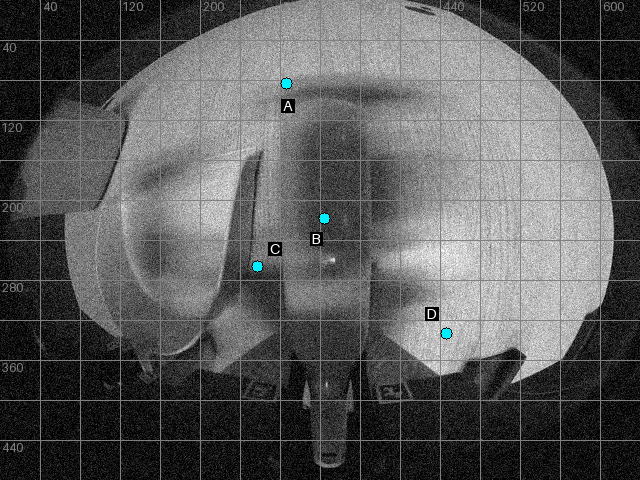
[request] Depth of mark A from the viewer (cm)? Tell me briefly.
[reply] In this image, the depth of mark A is roughly 11.6 centimetres.
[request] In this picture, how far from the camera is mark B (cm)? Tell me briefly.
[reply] Looking through the camera, mark B is about 8.7 centimetres away.
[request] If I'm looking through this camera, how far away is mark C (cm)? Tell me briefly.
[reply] The distance from the camera to mark C is 14.1 centimetres.
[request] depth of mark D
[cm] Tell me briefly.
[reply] Measured from the camera, mark D is 12.5 centimetres away.
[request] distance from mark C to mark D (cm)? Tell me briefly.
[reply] The real-world distance between mark C and mark D is approximately 14.7 centimetres.
